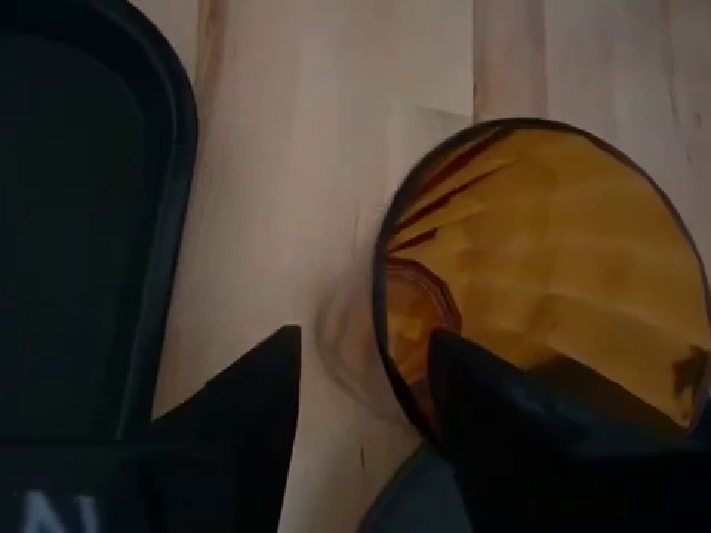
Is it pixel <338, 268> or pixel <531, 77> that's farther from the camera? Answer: pixel <531, 77>
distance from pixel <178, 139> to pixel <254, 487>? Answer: 14.7 centimeters
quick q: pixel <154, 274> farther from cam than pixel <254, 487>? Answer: yes
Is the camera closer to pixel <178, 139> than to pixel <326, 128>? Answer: yes
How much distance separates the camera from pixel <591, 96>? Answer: 26.8 centimeters
